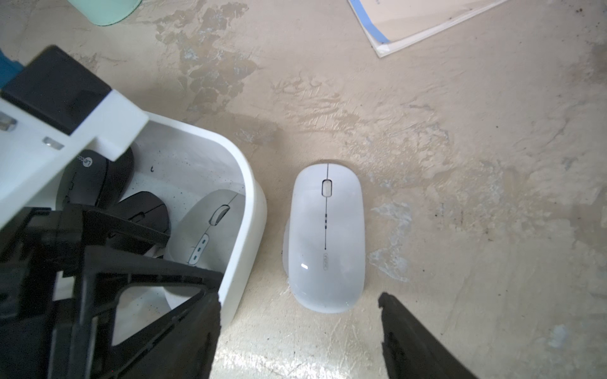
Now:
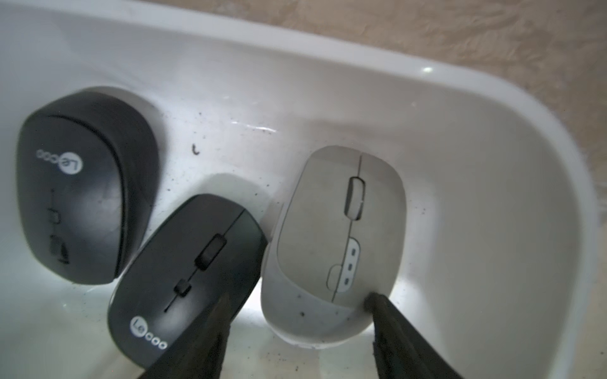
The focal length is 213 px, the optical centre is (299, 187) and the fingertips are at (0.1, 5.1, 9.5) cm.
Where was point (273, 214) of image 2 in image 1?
[181, 210]
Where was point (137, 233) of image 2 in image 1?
[106, 205]
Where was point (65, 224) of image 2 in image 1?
[73, 190]
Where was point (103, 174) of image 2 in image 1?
[98, 167]
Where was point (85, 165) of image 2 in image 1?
[92, 163]
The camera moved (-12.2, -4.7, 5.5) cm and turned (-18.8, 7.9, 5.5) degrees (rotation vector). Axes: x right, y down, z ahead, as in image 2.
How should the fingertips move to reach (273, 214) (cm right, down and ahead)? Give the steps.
Match in image 1: (181, 210)
Lens distortion: small
Without the rotation = (181, 210) rotated by (18.8, -7.9, -5.5) degrees = (137, 152)
Parallax in x = 137 − 273 = -136 px
Pixels from centre = 137 − 299 = -162 px
Depth = (focal length × move right − pixels from centre × move ahead) / parallax = (213 × (-12.2) − (-162) × 5.5) / (-136) = (-2598.6 − (-891)) / (-136) = -1707.6 / (-136) = 12.6 cm
Right of the camera = (x − centre x) × depth / focal length = (273 − 299) × 12.6 / 213 = -1.5 cm
Down from the camera = (y − centre y) × depth / focal length = (214 − 187) × 12.6 / 213 = 1.6 cm
From the fingertips = (right, down, depth) − fingertips = (-1.5, 1.6, 12.6) − (0.1, 5.1, 9.5) = (-1.6, -3.5, 3.1) cm
Would the fingertips close on that exact spot? no
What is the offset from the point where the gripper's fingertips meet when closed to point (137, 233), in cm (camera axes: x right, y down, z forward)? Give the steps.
Match in image 1: (106, 205)
Lens distortion: small
Without the rotation = (106, 205) rotated by (18.8, -7.9, -5.5) degrees = (41, 155)
Parallax in x = 41 − 137 = -96 px
Pixels from centre = 41 − 299 = -258 px
Depth = (focal length × move right − pixels from centre × move ahead) / parallax = (213 × (-12.2) − (-258) × 5.5) / (-96) = (-2598.6 − (-1419)) / (-96) = -1179.6 / (-96) = 12.3 cm
Right of the camera ≈ -9.4 cm
Down from the camera ≈ 2.5 cm
From the fingertips = (right, down, depth) − fingertips = (-9.4, 2.5, 12.3) − (0.1, 5.1, 9.5) = (-9.5, -2.6, 2.8) cm
Would the fingertips close on that exact spot? no
